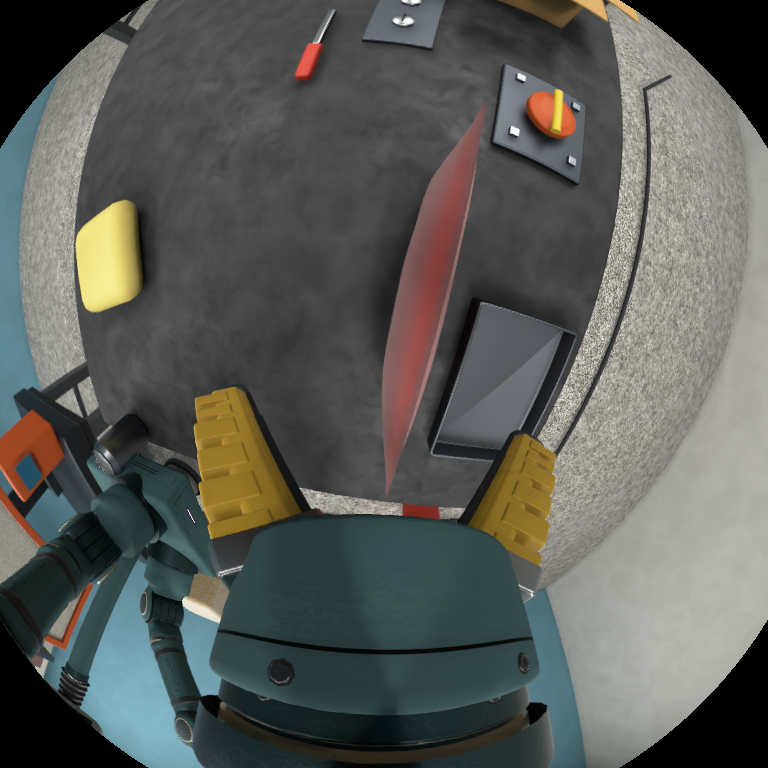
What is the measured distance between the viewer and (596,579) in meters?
2.161

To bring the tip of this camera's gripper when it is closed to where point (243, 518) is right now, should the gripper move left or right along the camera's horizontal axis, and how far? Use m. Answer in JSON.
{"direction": "left", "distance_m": 0.030}

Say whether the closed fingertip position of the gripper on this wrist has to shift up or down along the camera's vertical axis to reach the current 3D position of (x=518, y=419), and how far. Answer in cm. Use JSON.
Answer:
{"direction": "down", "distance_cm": 3.0}

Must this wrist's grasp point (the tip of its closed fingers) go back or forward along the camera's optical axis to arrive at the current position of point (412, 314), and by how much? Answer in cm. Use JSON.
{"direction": "forward", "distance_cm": 5.1}

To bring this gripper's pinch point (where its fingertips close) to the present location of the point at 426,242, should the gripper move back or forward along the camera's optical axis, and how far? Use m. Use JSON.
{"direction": "forward", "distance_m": 0.032}

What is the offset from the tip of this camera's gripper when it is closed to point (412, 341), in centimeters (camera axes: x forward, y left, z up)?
(5.1, -2.0, 5.0)

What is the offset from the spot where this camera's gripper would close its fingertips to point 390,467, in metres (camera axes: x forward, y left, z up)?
(0.087, -0.007, -0.040)

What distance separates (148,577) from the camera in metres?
0.378

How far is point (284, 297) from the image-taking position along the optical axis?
0.306 metres

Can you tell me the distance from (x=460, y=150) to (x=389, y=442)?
0.677 ft

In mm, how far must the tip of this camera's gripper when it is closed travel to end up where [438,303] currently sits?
79

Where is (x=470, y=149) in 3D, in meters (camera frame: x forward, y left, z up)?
(0.103, -0.047, 0.127)

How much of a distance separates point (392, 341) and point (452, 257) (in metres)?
0.093

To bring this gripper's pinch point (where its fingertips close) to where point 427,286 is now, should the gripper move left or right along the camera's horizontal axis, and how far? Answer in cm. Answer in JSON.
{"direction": "right", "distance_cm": 2.7}

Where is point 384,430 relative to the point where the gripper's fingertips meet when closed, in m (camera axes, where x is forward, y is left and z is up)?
(0.108, -0.002, -0.015)

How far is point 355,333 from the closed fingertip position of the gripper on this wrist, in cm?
23.1

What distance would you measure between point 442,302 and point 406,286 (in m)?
0.053

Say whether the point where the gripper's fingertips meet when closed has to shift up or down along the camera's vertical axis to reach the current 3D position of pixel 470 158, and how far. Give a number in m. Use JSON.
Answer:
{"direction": "up", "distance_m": 0.144}

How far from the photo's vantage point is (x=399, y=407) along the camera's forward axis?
186mm

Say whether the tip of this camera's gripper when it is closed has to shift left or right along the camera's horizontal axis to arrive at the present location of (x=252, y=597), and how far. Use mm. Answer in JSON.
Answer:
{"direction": "left", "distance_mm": 19}
